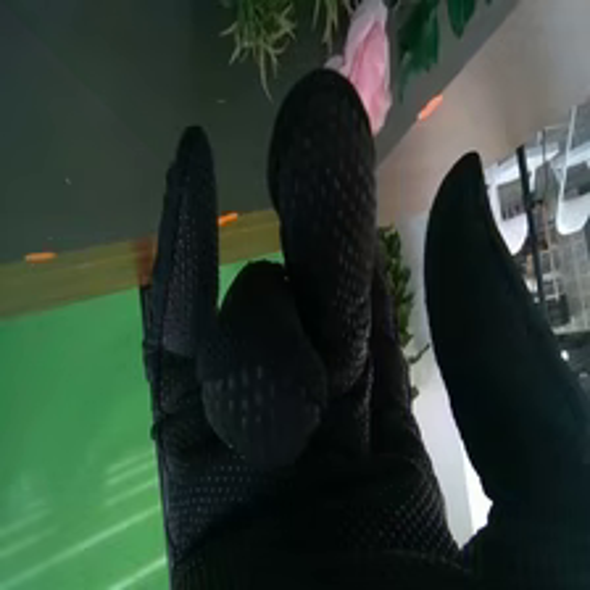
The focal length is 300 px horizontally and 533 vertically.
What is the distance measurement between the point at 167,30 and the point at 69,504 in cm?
118.5

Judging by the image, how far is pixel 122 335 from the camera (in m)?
1.075

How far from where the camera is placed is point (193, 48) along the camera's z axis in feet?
0.451

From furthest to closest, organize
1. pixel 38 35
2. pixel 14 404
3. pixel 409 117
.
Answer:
pixel 14 404, pixel 409 117, pixel 38 35

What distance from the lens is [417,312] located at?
2.903 meters

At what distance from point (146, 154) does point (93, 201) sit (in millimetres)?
52

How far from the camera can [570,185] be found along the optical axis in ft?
7.618

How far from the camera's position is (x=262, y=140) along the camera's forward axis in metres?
0.213

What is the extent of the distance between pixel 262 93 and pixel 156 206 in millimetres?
112

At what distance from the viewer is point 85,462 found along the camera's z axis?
3.277 ft

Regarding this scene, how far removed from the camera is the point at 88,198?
0.196 metres

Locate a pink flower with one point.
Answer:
(370, 64)

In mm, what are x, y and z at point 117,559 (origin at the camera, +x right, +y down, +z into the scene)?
(-621, 516, 1013)

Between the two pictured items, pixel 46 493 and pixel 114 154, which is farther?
pixel 46 493

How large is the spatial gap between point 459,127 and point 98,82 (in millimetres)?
303

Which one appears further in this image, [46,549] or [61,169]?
[46,549]

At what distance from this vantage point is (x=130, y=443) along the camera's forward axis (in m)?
1.056

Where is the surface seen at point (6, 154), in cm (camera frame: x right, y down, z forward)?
(-14.5, -3.9, 14.7)
